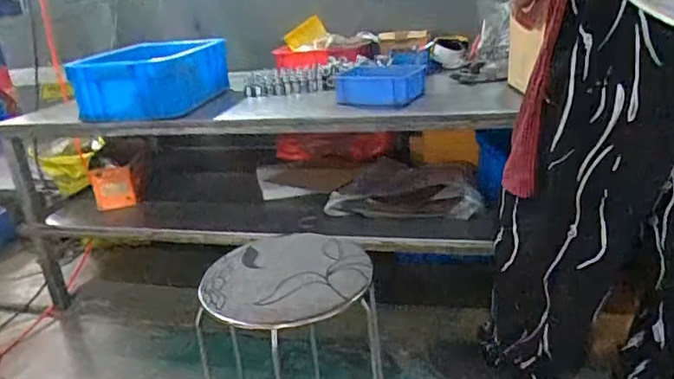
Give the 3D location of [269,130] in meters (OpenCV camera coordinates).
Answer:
(-0.171, -0.151, 1.394)

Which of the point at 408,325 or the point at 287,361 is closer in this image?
the point at 287,361

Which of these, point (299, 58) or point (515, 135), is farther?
point (299, 58)

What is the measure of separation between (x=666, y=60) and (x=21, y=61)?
2.170m

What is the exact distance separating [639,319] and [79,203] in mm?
1708

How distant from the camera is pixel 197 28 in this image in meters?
2.442

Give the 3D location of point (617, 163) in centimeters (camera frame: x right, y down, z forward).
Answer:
(44.6, -4.2, 87.0)

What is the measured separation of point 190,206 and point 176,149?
0.551 meters

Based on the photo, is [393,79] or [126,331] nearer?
[393,79]

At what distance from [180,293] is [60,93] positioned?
0.943 m

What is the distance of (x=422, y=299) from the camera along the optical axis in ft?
5.160

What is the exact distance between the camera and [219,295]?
0.893 meters

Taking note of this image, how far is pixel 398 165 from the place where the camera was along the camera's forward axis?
1.772m

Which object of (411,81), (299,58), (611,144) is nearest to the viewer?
(611,144)

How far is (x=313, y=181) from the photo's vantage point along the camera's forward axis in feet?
5.918

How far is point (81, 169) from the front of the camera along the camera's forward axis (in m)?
2.196

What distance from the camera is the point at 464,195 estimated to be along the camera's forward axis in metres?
1.445

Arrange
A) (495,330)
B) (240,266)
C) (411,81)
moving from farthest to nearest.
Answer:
(411,81)
(495,330)
(240,266)

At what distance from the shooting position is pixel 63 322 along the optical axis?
181.8cm

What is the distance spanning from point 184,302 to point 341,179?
65.5cm

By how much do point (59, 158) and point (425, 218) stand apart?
5.026 feet

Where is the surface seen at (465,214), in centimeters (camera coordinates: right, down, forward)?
(33.5, 6.4, 142.5)

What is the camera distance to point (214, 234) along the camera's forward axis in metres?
1.516
